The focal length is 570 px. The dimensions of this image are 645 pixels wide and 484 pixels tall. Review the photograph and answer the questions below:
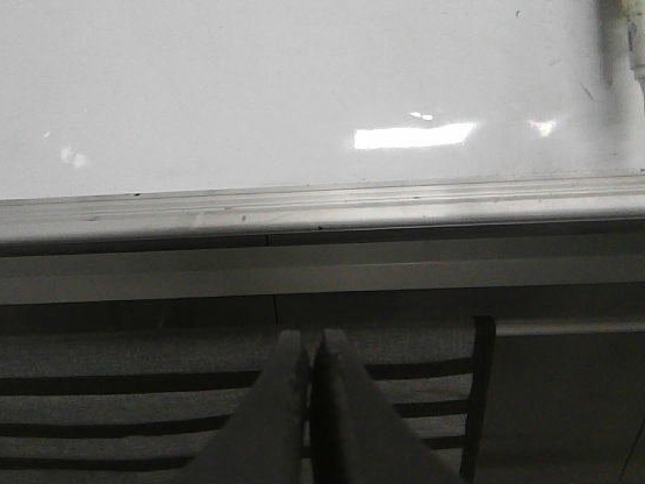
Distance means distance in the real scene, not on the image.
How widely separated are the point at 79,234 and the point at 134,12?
0.328ft

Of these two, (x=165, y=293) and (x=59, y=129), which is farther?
(x=165, y=293)

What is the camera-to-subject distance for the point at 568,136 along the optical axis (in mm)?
245

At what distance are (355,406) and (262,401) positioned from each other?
14 mm

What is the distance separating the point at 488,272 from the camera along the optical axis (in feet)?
0.910

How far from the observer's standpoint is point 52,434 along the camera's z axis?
391 millimetres

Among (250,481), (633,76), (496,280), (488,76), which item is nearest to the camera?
(250,481)

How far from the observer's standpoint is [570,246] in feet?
0.859

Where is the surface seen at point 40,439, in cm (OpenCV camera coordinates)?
(-19.0, 13.2, 39.4)

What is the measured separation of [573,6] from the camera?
0.238 metres

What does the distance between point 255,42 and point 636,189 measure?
0.173 metres

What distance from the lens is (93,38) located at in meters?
0.246

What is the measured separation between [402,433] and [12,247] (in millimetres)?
231

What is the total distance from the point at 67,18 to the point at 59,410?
250 millimetres

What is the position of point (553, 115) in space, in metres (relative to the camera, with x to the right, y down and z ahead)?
(0.098, -0.054, 0.244)

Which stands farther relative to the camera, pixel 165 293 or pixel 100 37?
pixel 165 293

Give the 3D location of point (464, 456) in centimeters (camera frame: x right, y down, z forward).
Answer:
(10.1, 15.2, 42.2)

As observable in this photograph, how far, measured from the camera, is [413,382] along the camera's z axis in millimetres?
365

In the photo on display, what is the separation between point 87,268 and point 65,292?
0.076ft

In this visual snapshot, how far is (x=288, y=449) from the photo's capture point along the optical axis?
7.4cm

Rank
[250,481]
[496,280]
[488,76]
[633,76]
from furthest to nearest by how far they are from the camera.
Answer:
[496,280]
[488,76]
[633,76]
[250,481]

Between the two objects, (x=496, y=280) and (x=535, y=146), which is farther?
(x=496, y=280)

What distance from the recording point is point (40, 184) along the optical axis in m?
0.255
